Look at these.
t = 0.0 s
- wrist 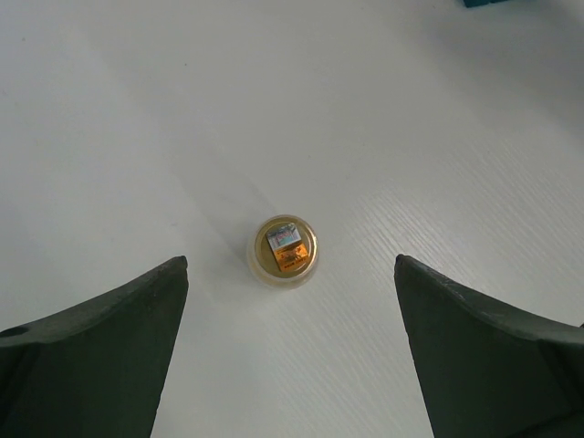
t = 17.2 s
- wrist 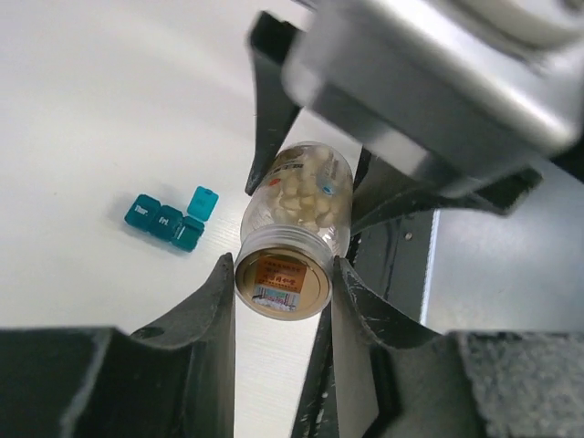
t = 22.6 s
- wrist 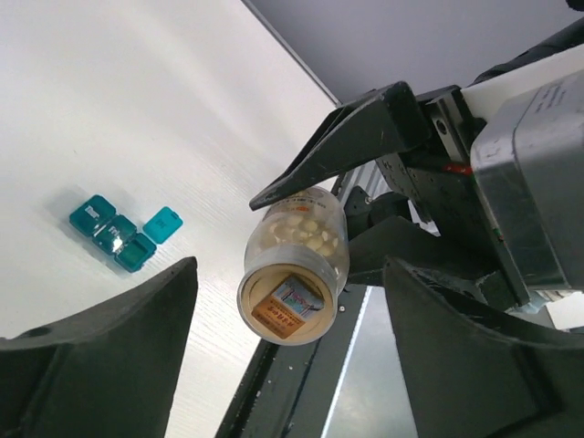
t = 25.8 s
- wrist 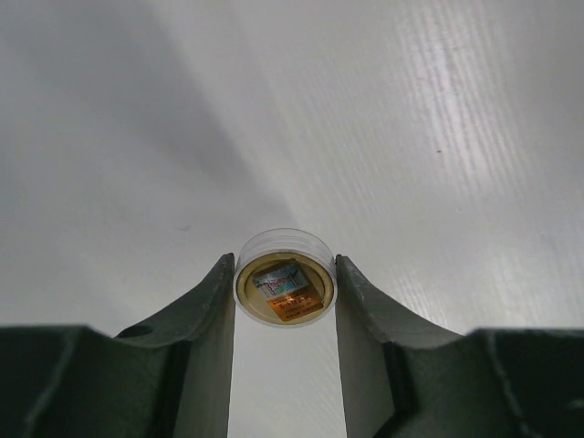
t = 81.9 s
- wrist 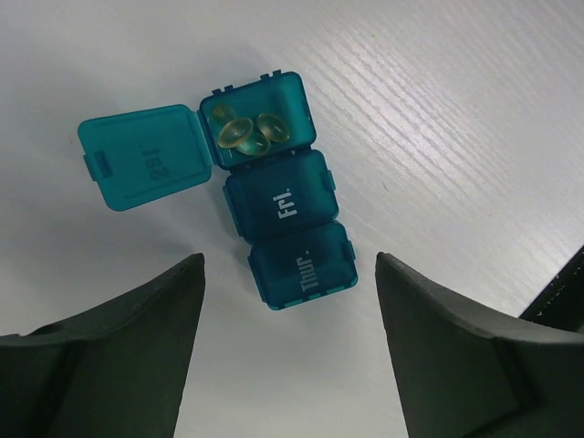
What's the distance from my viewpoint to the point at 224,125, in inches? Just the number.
5.1
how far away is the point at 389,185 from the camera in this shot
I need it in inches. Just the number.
6.4
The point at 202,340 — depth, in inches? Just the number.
6.6
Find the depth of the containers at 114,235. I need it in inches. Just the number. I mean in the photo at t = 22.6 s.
14.8
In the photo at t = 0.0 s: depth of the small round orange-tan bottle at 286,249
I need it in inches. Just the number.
8.2
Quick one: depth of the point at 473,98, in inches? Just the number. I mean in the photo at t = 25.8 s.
6.3
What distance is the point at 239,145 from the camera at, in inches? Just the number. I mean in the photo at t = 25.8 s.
6.5
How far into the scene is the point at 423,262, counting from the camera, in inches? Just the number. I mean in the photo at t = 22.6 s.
6.5
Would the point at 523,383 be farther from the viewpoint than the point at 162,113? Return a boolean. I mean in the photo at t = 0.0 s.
False
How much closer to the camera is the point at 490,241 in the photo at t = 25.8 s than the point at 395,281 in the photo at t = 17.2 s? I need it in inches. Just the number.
12.7
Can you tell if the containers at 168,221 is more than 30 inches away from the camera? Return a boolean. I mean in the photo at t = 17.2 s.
False
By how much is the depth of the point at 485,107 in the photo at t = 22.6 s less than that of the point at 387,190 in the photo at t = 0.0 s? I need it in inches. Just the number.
7.8
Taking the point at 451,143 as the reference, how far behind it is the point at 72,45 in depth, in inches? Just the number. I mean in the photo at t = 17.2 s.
16.4
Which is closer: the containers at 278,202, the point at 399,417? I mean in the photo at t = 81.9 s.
containers at 278,202
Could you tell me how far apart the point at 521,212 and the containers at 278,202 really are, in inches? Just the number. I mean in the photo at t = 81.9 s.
4.8
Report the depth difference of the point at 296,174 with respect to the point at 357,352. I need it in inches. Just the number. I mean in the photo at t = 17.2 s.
5.4
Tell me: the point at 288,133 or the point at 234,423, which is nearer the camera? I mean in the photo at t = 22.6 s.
point at 234,423
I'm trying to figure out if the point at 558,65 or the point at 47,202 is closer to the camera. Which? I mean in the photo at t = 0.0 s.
point at 47,202
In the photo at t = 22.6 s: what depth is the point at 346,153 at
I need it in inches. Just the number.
6.1
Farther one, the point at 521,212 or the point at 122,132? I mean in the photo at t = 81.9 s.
point at 521,212
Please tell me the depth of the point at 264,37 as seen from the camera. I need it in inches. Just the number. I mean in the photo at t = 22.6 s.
25.0
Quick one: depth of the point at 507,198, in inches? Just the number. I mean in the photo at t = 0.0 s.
12.8
